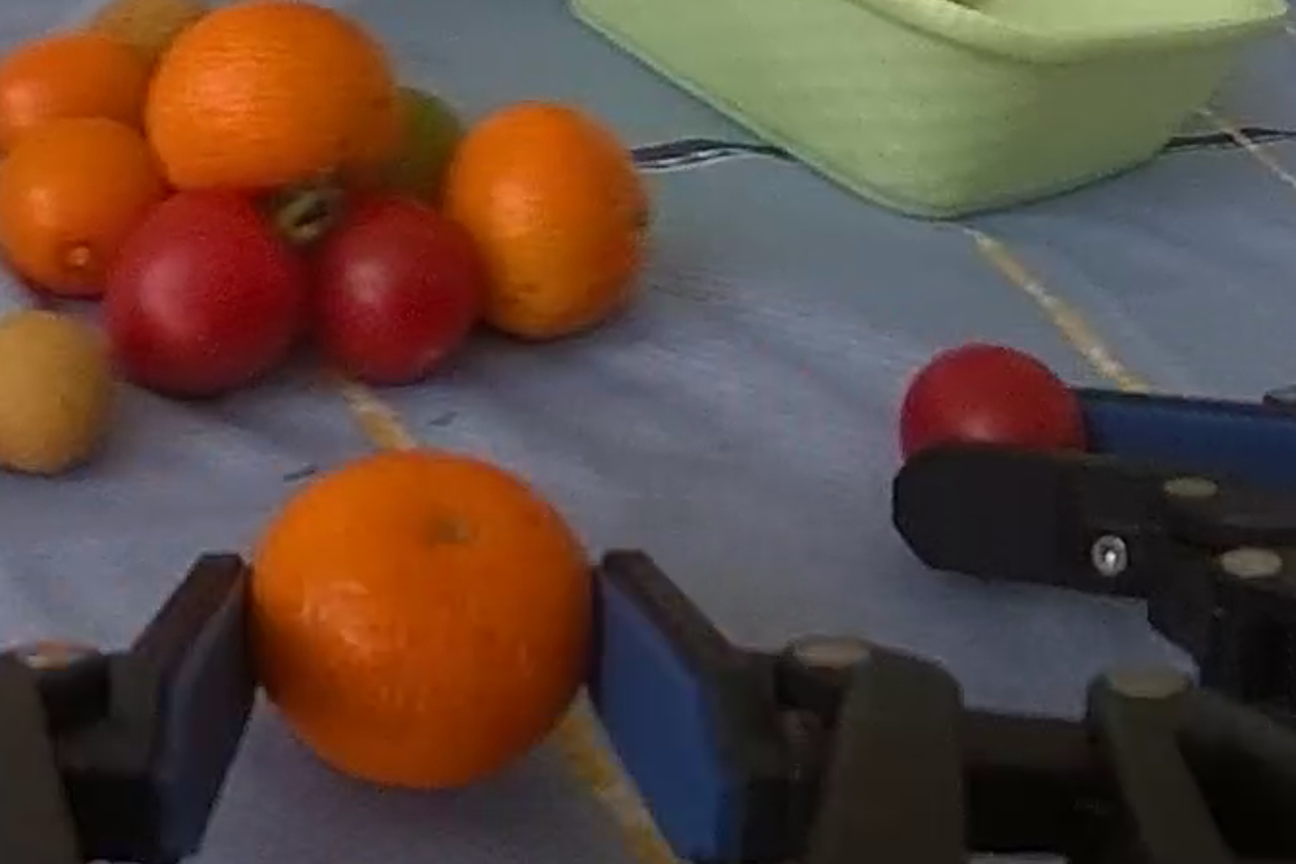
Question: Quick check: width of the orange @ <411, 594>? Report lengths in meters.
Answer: 0.033

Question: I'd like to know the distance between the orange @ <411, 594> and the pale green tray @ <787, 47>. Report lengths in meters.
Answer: 0.202

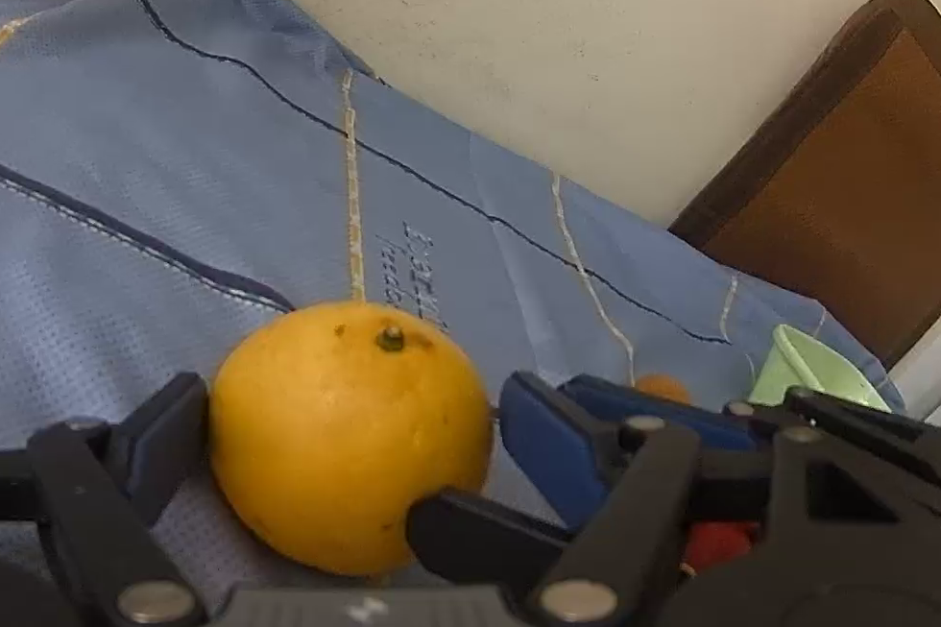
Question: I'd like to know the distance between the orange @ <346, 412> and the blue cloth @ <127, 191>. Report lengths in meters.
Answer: 0.117

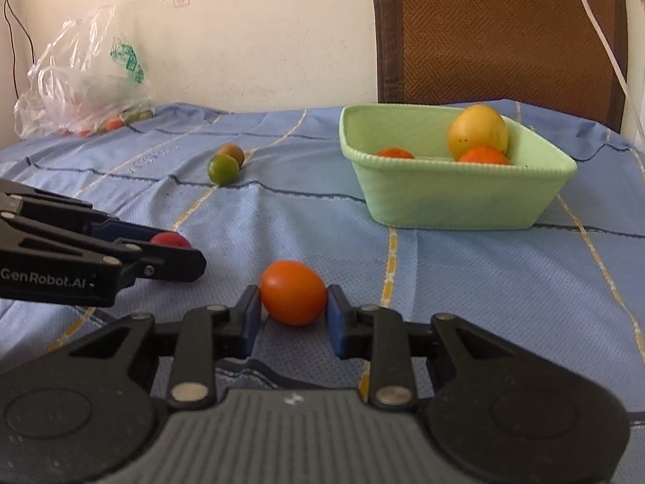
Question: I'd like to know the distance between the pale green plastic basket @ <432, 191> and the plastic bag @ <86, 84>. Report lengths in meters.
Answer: 0.541

